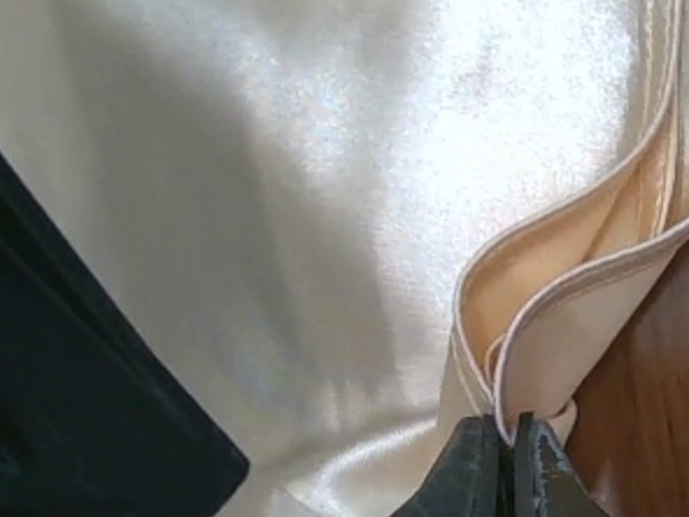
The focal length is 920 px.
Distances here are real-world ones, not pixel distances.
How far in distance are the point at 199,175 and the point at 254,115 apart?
0.019 m

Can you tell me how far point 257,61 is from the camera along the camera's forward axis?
0.668 feet

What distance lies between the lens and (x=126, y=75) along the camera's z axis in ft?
0.723

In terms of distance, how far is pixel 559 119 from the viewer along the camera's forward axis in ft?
0.567

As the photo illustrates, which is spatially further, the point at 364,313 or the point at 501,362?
the point at 364,313

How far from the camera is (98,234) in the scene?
0.226 m

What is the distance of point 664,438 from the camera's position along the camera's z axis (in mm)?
166

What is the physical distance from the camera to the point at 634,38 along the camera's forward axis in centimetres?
16.6

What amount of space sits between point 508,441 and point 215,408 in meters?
0.097

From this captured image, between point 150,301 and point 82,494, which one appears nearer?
point 82,494

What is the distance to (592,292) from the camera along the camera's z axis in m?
0.162

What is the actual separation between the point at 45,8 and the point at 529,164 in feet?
0.404

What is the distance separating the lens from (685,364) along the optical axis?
0.163 metres

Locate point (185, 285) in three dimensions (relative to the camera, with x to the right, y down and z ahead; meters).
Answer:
(-0.035, 0.006, 0.215)

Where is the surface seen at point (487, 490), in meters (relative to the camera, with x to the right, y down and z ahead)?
(0.017, 0.028, 0.109)

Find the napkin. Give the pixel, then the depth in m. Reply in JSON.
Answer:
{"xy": [222, 59], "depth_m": 0.208}

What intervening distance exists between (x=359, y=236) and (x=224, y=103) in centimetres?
4.3

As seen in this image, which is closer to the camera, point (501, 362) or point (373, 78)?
point (501, 362)
